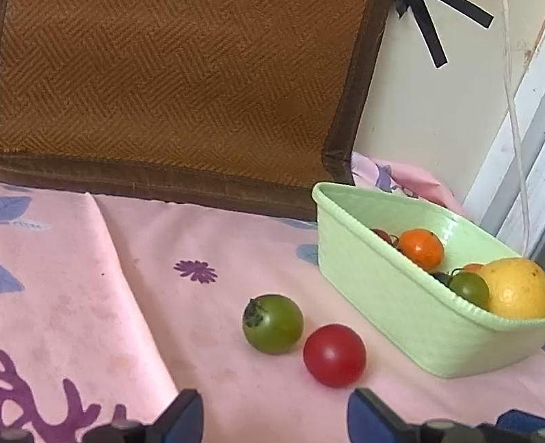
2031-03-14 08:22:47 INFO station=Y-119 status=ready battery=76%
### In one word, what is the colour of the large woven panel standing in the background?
Brown

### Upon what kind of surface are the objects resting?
A pink patterned cloth

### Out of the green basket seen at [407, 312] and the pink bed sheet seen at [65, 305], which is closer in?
The pink bed sheet.

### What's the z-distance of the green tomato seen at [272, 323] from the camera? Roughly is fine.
9 inches.

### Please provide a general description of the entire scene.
A green and a red tomato-like fruit lie on a pink cloth decorated with floral and coral-like motifs. To the right stands a light green basket containing several fruits, including a large yellow one. A brown woven panel with a dark border stands behind them, and the dark tips of a gripper are visible at the lower edge.

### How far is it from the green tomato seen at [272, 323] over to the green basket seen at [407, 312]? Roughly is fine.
3 inches.

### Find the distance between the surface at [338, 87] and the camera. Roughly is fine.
20 inches.

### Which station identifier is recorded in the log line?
Y-119

